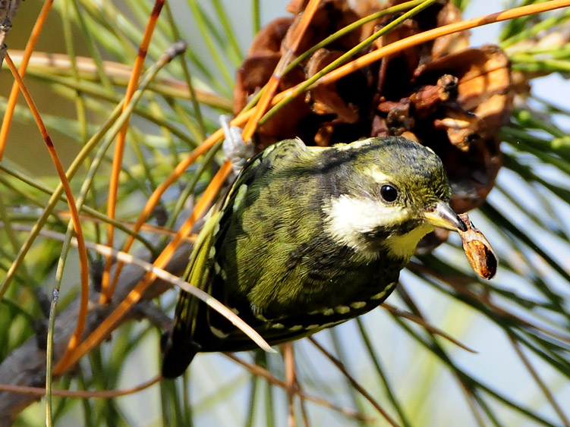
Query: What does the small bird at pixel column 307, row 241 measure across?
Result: 4.9 cm.
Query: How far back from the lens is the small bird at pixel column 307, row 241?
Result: 28.1 cm.
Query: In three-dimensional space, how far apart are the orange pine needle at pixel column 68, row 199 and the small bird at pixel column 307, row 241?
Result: 7.6 cm.
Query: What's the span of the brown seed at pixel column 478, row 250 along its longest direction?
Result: 1.5 cm.
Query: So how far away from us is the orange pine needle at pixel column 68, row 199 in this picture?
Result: 22.1 cm.
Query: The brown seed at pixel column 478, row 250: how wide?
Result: 0.6 cm.
